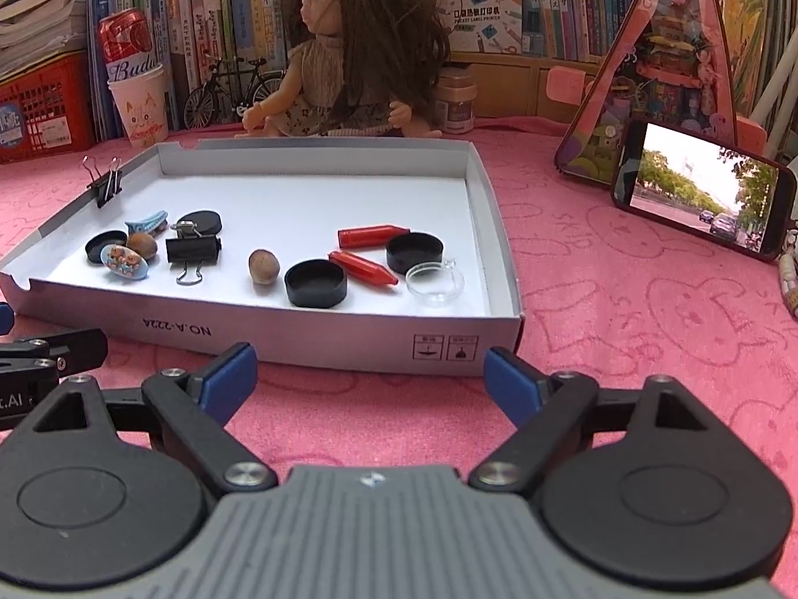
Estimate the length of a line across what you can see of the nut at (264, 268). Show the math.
Real span ≈ 2.0 cm
Edge pixels: (264, 249), (264, 286)
Span in the image = 286 − 249 = 37 px
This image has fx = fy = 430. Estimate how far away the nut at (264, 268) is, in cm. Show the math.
Distance = focal length × real span ÷ span in the image = 430 × 2.0 ÷ 37 = 23.2 cm
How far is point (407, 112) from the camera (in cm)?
39.9
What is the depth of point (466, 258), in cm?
26.2
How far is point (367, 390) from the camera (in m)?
0.177
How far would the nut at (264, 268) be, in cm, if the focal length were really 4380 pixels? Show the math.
Distance = focal length × real span ÷ span in the image = 4380 × 2.0 ÷ 37 = 236.8 cm
